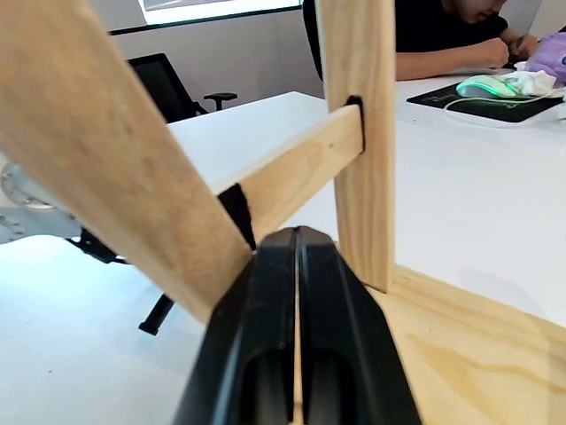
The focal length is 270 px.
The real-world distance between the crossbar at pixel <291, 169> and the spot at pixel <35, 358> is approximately 248 mm.
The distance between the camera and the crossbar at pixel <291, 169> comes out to 113 mm.
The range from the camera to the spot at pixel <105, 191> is 63 mm.
